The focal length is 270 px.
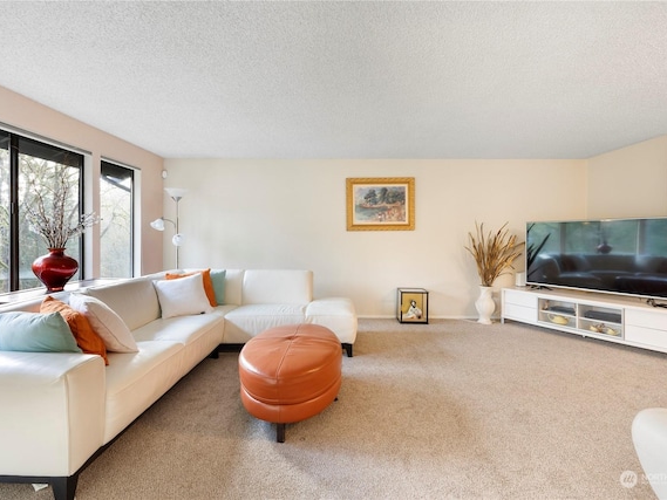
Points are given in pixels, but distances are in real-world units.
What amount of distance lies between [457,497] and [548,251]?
3335 millimetres

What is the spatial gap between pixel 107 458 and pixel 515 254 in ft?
15.2

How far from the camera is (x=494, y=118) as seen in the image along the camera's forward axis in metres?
2.59

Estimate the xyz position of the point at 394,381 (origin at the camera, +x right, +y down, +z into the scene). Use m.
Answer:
(0.49, 1.06, 2.19)

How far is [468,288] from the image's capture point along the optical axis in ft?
13.0

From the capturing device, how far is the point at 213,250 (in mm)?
3977

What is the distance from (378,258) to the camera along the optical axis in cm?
396

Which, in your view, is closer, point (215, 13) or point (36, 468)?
point (36, 468)

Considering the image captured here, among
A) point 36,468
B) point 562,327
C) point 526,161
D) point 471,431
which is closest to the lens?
point 36,468

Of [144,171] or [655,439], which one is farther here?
[144,171]

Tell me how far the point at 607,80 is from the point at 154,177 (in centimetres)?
488

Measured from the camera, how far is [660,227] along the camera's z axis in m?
2.72

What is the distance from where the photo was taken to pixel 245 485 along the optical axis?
1263mm

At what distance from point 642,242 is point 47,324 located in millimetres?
4913

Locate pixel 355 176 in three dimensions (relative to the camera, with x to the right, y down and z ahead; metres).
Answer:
(0.32, -1.08, 3.92)

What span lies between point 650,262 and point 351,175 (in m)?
3.42

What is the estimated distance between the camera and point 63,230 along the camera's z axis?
2324 mm

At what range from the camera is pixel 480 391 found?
2.04m

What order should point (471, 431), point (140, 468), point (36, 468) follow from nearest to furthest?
point (36, 468) < point (140, 468) < point (471, 431)

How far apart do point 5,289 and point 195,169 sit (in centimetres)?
239

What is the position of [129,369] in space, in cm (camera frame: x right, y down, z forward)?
(-115, 67, 151)

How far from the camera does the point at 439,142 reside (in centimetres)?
323

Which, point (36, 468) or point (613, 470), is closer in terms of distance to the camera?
point (36, 468)
